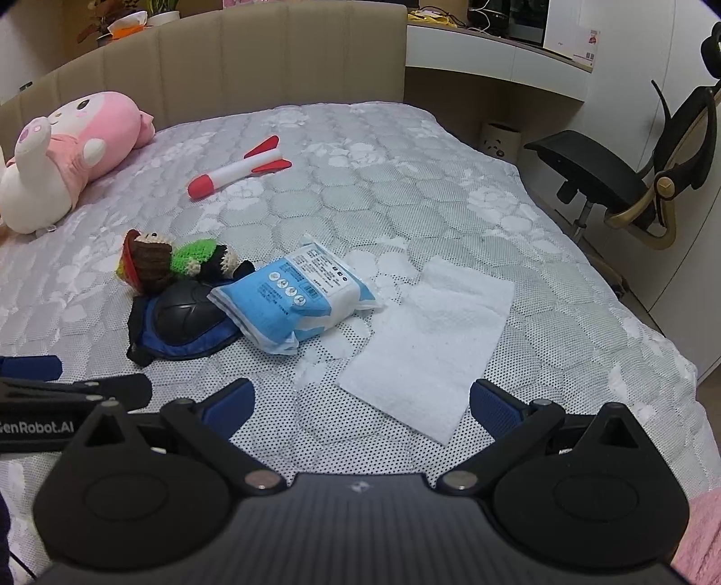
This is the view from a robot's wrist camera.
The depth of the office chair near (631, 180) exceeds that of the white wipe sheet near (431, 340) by 45 cm.
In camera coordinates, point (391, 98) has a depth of 89 cm.
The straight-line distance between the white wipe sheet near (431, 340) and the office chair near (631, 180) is 99 cm.
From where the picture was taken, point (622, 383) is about 25 cm away.
